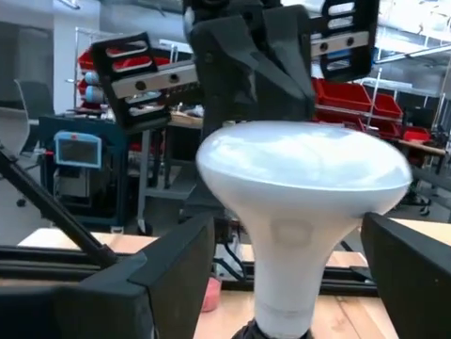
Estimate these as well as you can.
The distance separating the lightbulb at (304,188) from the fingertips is 13 mm.
